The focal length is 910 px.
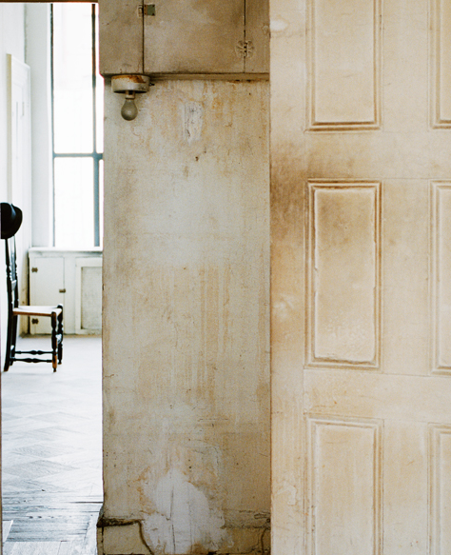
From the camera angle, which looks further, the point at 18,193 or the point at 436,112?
the point at 18,193

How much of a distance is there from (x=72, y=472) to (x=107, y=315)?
5.73 feet

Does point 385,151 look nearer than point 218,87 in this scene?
Yes

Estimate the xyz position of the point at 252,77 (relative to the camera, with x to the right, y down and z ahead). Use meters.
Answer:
(0.12, -0.92, 4.10)

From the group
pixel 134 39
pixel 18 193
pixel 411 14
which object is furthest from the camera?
pixel 18 193

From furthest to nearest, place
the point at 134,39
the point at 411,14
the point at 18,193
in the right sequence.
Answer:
the point at 18,193 > the point at 134,39 > the point at 411,14

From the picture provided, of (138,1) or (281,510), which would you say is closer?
(281,510)

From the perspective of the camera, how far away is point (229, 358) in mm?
4207

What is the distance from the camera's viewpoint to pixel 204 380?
4209 mm

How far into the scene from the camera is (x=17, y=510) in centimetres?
492

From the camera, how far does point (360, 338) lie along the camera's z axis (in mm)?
2979

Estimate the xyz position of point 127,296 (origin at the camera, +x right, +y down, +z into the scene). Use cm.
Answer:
(-45, 8, 419)

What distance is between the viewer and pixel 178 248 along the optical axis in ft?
13.7

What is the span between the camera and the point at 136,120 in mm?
4135

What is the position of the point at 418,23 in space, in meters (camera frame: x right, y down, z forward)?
(0.61, -0.80, 2.81)

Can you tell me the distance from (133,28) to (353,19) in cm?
148

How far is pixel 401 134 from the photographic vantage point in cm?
287

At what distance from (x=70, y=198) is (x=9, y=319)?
288 centimetres

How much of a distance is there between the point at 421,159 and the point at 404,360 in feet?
2.12

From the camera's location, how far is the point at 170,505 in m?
4.23

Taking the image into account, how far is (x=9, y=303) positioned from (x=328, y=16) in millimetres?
6474

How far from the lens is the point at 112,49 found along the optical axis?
4.05 metres

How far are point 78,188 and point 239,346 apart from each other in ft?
24.9
